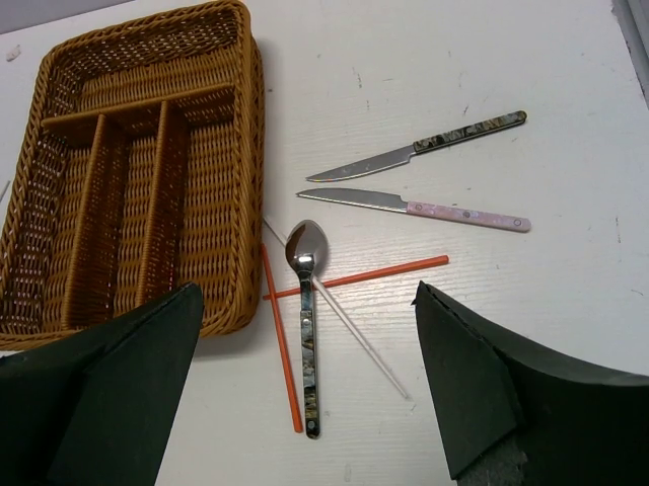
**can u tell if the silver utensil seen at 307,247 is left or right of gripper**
left

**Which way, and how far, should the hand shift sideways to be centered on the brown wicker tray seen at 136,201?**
left by 22.3 cm

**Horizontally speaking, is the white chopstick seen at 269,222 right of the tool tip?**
no

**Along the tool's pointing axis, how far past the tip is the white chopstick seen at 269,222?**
21.4 cm

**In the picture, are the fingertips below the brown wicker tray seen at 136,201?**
yes

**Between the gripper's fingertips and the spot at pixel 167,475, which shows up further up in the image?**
the gripper's fingertips

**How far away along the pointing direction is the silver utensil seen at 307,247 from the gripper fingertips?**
17.9 cm

